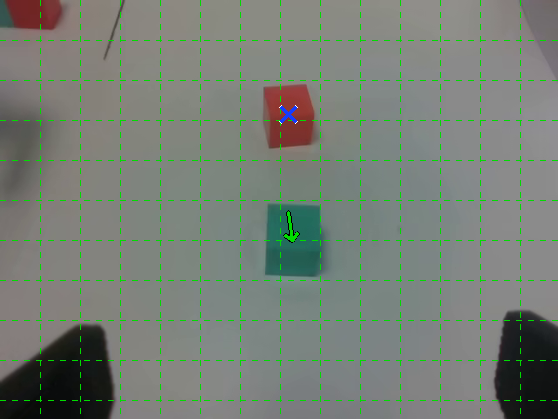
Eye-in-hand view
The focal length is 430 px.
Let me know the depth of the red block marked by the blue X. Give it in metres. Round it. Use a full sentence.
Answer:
Relative to the camera, the red block marked by the blue X sits at a depth of 0.41 meters.
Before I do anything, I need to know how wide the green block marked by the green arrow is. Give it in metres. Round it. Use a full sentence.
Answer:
The green block marked by the green arrow is approximately 0.04 meters in width.
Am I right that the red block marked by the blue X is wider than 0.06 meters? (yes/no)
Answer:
No.
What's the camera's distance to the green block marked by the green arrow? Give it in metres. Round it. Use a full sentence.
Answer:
The green block marked by the green arrow lies at roughly 0.32 meters from the camera.
